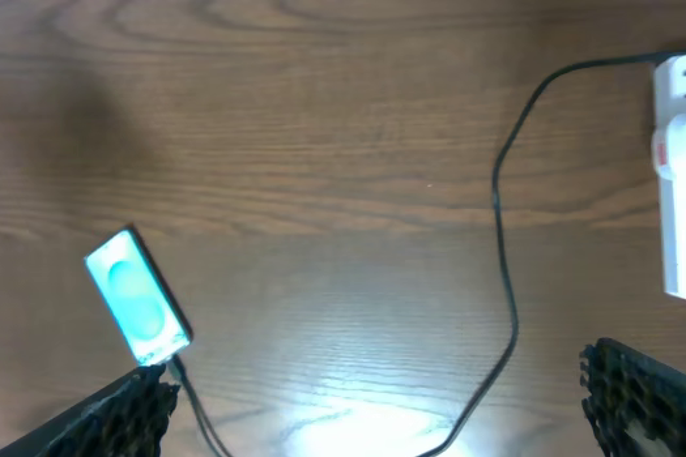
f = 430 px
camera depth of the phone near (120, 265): 46.3 cm
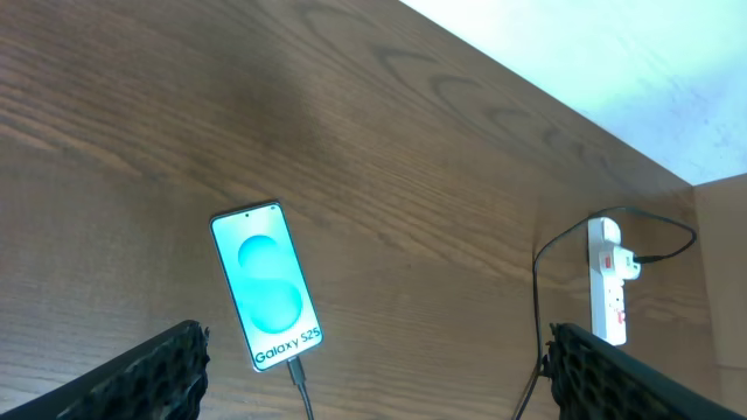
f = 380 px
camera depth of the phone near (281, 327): 35.5 cm
